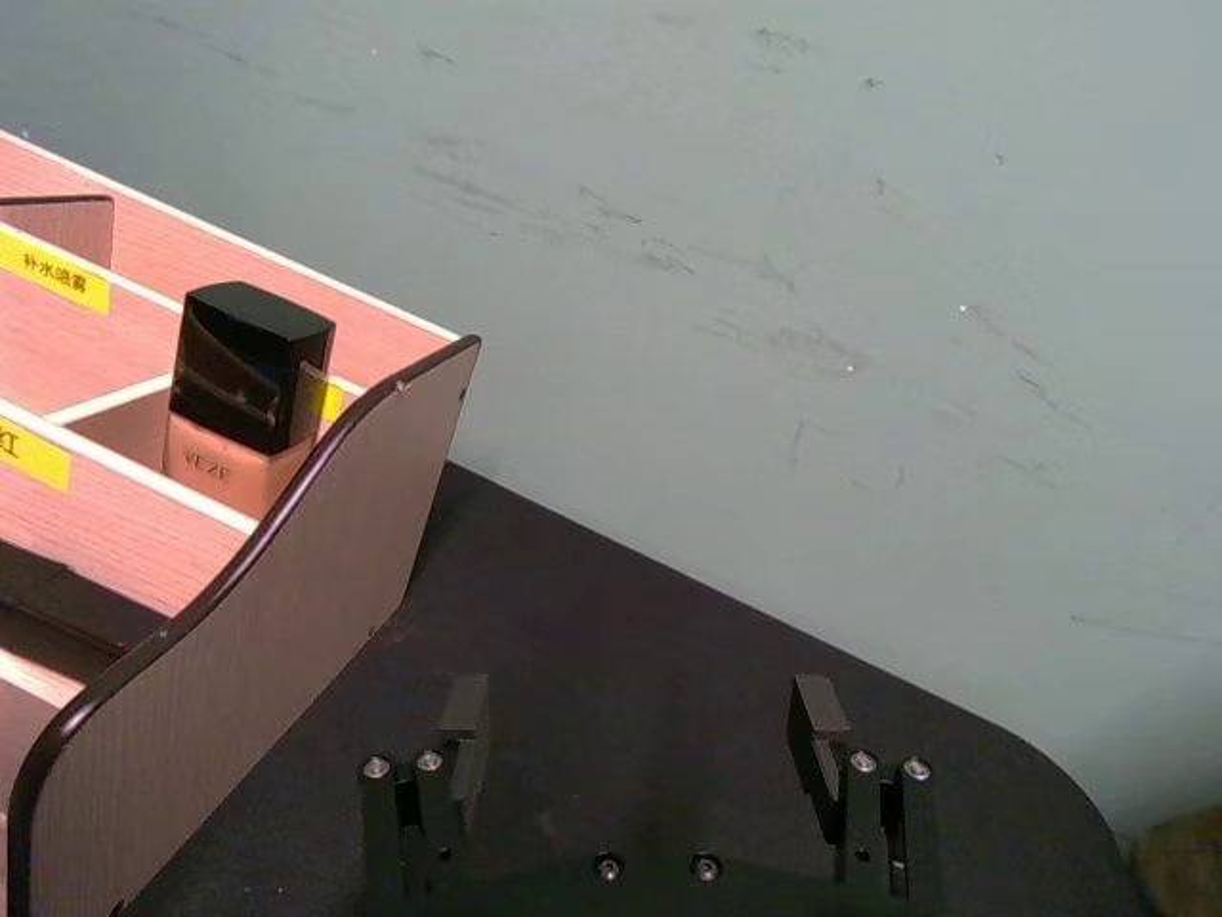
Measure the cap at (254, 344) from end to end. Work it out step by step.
Real size ≈ 4.7 cm
Opposite edges: (238, 441), (264, 290)
Size in the image = √((264 - 238)² + (441 - 290)²) = 153 px
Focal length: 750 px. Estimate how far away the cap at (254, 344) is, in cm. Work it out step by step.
Depth = focal length × real size / size in the image = 750 × 4.7 / 153 = 23.0 cm
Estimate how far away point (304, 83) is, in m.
0.43
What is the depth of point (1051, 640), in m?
0.44
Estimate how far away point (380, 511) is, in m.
0.27
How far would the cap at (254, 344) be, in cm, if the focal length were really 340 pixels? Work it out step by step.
Depth = focal length × real size / size in the image = 340 × 4.7 / 153 = 10.4 cm
